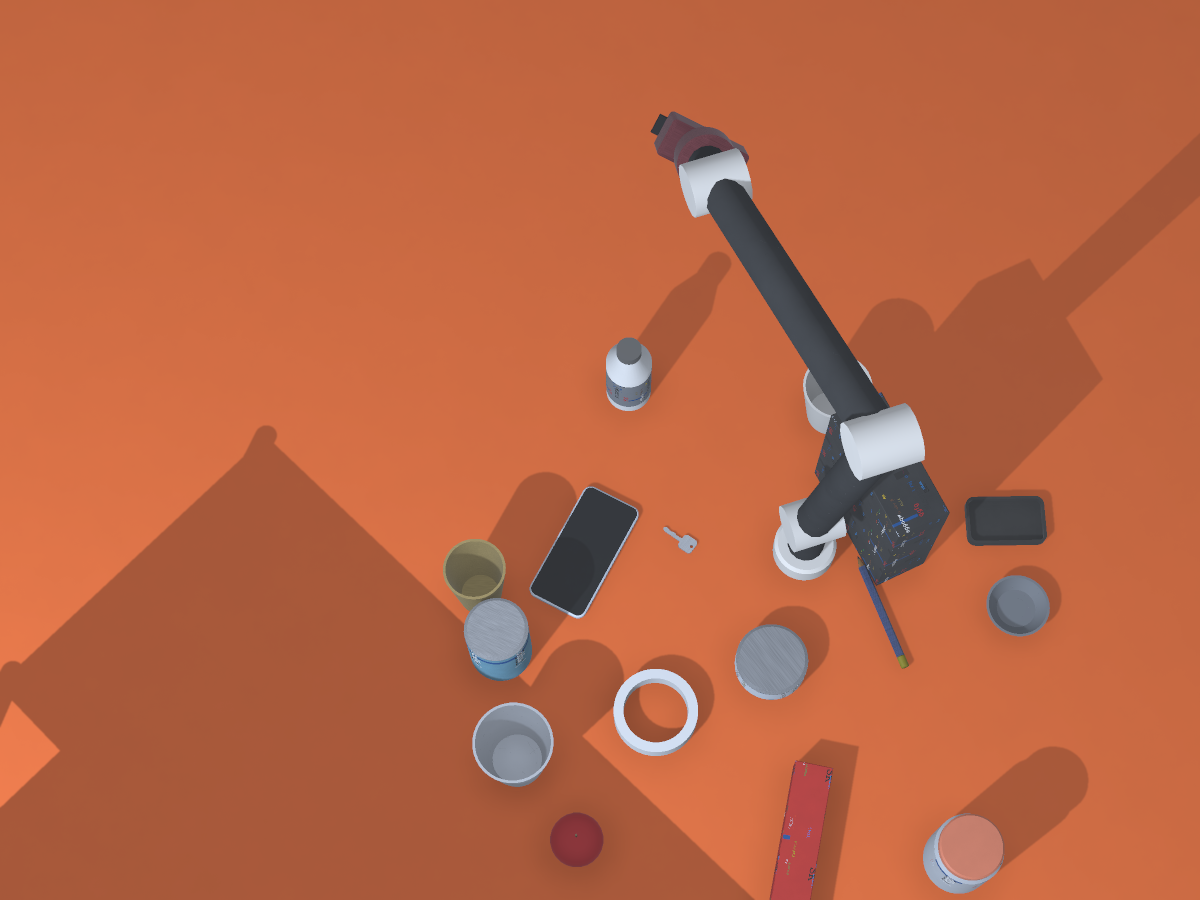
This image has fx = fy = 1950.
The estimated depth of the cup located at (474, 572) from the camera is 8 feet.
The camera depth at the tray located at (1005, 520) is 8 feet.
Measured from the camera, pixel (893, 576) is 8 feet away.
Taking depth into account, the tray located at (1005, 520) and the cup located at (474, 572) are 2 feet apart.
Between pixel (1153, 117) and pixel (732, 276), the distance is 2 feet.
